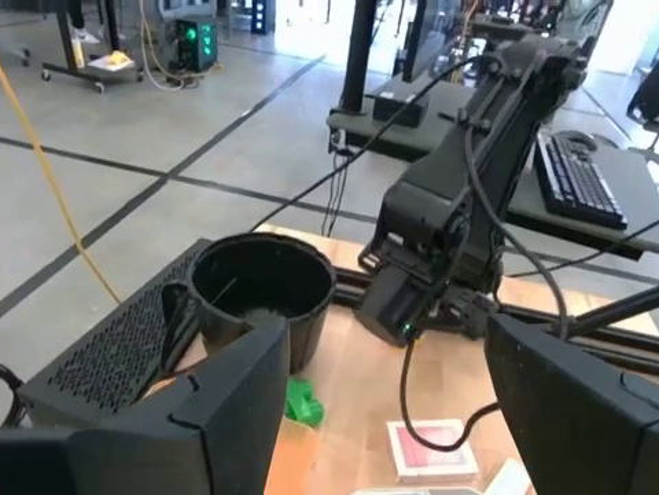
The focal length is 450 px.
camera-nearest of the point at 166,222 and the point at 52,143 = point at 166,222
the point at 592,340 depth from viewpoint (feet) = 2.2
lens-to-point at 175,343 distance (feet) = 1.9
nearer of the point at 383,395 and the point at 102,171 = point at 383,395
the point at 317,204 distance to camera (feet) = 8.9
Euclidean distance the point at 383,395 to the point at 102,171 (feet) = 8.9
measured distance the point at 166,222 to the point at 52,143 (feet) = 4.2
